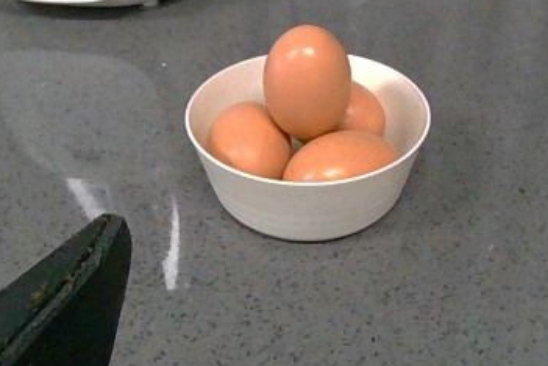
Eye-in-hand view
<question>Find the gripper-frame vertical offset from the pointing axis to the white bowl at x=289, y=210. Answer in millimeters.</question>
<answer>Down by 108 millimeters</answer>
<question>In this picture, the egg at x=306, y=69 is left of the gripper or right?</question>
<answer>Left</answer>
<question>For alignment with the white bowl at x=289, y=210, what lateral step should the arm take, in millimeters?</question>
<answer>Left by 21 millimeters</answer>
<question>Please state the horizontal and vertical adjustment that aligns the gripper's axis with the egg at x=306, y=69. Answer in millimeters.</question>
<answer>Left by 14 millimeters, then down by 61 millimeters</answer>
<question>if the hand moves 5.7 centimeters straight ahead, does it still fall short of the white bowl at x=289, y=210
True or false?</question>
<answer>True</answer>
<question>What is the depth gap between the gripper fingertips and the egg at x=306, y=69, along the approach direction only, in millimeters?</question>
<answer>About 171 millimeters</answer>
